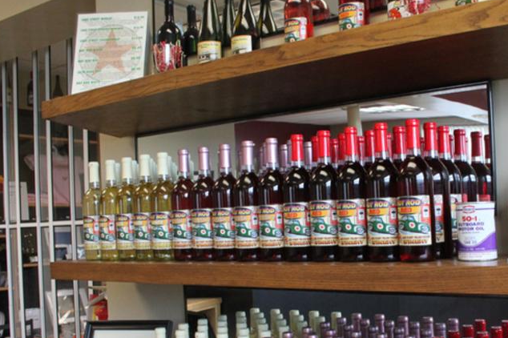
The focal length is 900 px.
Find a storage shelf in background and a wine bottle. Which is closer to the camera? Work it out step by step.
Storage shelf in background: pixel (368, 278), depth ≈ 200.1 cm
Wine bottle: pixel (92, 214), depth ≈ 272.4 cm
Comparison: 200.1 < 272.4
Closer to the camera: storage shelf in background
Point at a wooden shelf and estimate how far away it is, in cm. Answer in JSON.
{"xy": [359, 66], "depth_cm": 209.0}
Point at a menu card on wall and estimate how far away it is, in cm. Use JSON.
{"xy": [109, 49], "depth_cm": 272.4}
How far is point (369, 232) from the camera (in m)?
2.070
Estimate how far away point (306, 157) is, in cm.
226.2
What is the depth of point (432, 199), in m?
2.049
